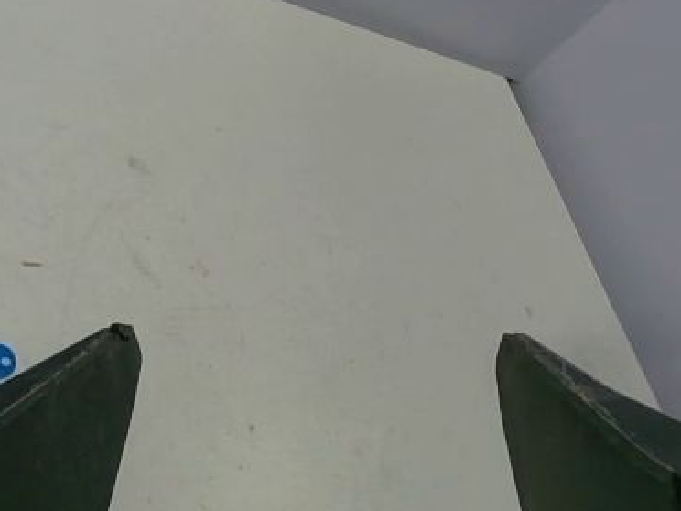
The nearer to the camera, of point x=387, y=235 and point x=6, y=356, is point x=6, y=356.
Going straight from point x=387, y=235 to point x=189, y=255 covers 227 millimetres.
Of the pair point x=326, y=493 and point x=584, y=180, the one farther out is point x=584, y=180.
The camera is separated from point x=189, y=255 by 550 millimetres.
Between point x=229, y=295 and point x=603, y=314, the one that lies farther from the camera is point x=603, y=314.
The actual distance between point x=584, y=180 and point x=326, y=493 is close to 665 millimetres.
